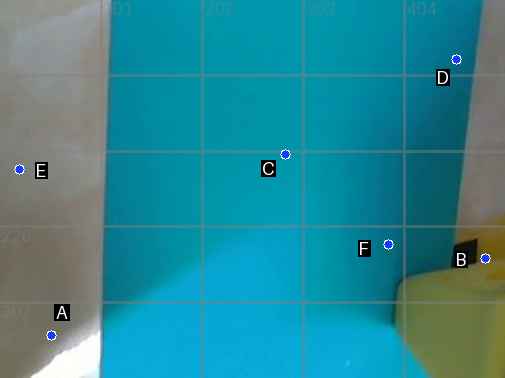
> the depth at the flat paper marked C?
around 13.3 cm
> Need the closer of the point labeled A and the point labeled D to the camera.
the point labeled A
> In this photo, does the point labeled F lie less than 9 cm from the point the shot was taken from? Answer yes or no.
no
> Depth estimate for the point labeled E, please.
around 9.7 cm
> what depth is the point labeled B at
around 16.8 cm
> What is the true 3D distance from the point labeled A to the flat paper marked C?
around 6.1 cm
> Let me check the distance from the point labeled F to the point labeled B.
around 3.0 cm
